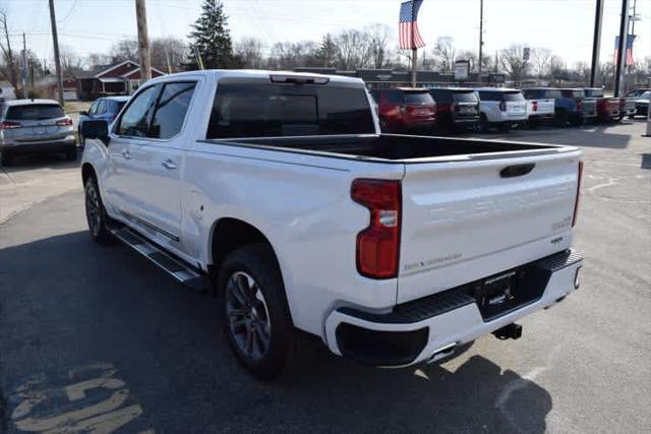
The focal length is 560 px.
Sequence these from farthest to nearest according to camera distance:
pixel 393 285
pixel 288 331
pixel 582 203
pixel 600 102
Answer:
pixel 600 102 > pixel 582 203 > pixel 288 331 > pixel 393 285

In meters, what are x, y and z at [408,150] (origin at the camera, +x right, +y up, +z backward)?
(0.71, 0.57, -4.82)

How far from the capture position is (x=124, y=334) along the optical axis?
14.1ft

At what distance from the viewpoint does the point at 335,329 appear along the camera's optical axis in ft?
9.12

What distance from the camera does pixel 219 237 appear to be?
12.7 ft

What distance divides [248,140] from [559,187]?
229 cm

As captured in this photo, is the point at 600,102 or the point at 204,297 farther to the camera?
the point at 600,102

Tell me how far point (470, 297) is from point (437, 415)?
2.52 ft

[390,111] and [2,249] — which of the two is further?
[390,111]

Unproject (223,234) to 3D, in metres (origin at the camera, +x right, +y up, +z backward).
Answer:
(-0.70, -0.12, -3.84)

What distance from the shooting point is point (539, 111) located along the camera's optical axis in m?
24.9

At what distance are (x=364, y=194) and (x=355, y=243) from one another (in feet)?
0.78

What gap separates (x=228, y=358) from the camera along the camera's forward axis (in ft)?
12.8

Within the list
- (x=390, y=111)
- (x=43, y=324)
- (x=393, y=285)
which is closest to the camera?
(x=393, y=285)

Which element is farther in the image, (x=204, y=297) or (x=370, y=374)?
(x=204, y=297)

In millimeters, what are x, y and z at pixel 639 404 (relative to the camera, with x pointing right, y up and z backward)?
(1843, -1099, -3297)

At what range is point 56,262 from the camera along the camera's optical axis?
243 inches

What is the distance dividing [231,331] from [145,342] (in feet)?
2.73

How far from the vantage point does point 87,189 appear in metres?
6.89

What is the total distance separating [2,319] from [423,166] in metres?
3.86

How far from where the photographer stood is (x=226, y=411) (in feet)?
10.7

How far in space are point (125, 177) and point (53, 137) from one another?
10.9 m

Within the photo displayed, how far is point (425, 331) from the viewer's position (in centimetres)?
267
